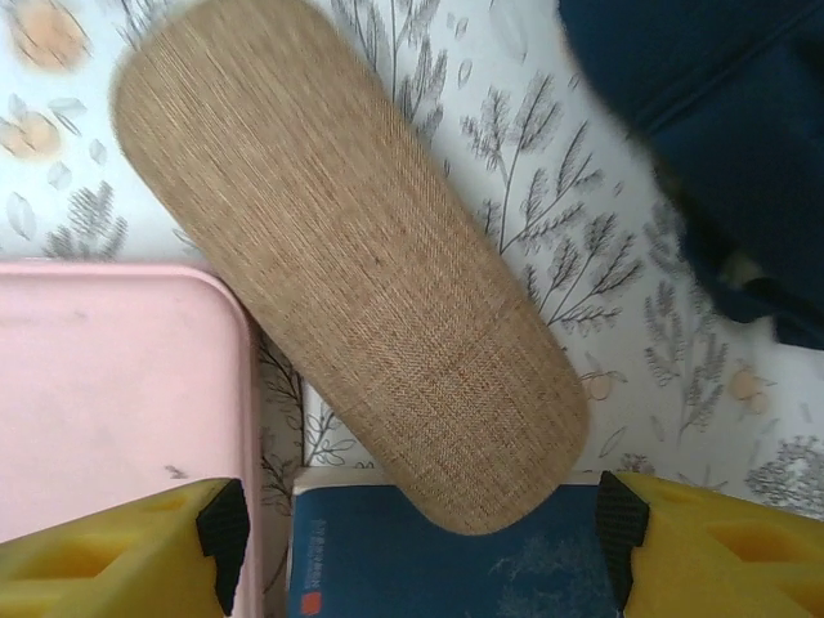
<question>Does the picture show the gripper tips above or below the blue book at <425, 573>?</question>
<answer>above</answer>
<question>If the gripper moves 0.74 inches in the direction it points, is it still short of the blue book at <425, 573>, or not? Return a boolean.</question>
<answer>true</answer>
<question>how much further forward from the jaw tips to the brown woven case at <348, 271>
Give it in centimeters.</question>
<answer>4.3</answer>
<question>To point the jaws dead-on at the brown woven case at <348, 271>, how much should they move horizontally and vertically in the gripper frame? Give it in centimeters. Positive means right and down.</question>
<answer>[-1.7, -2.9]</answer>
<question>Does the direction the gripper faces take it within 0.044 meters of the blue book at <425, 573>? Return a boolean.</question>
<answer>false</answer>
